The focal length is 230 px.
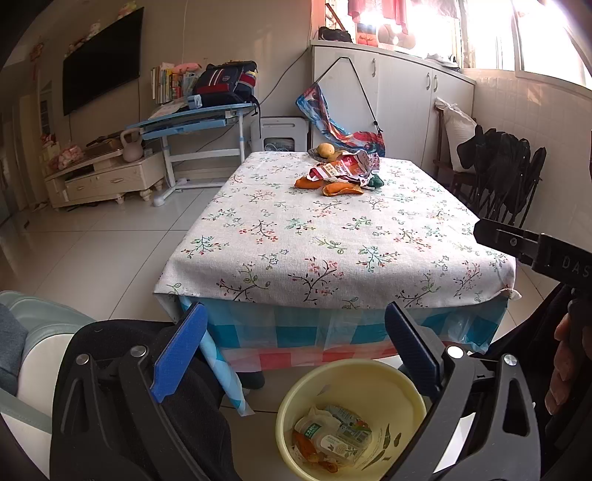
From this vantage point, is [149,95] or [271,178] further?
[149,95]

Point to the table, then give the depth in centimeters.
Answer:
(333, 259), 24.3 centimeters

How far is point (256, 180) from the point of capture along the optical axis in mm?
453

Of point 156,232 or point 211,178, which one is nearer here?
point 156,232

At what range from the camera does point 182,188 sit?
155.4 centimetres

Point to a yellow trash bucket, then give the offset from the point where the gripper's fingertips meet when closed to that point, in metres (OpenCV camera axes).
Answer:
[407, 392], offset (0.177, 0.203, 0.134)

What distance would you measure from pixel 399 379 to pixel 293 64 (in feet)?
5.603

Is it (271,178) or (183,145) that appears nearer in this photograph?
(271,178)

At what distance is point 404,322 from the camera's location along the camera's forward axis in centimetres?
8.7

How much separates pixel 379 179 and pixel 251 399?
22.98 inches

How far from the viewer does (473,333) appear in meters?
0.263

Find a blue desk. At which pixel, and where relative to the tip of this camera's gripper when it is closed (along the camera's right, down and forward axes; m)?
[196, 118], offset (-0.548, -0.716, 0.934)

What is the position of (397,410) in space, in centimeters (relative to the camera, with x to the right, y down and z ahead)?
(18.1, 29.8, 28.6)

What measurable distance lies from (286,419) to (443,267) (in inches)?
11.36

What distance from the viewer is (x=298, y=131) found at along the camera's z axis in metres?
1.304

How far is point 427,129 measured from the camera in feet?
4.027

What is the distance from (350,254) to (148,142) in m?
1.816

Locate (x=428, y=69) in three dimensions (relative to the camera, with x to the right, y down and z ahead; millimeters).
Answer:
(878, -1117, 976)

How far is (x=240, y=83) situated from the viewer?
99.2 cm

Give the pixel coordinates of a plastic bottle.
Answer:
(329, 437)

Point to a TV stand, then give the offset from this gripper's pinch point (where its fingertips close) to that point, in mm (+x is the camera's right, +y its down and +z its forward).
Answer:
(107, 178), offset (-1442, -516, 1142)

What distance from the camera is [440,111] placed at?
1128 mm
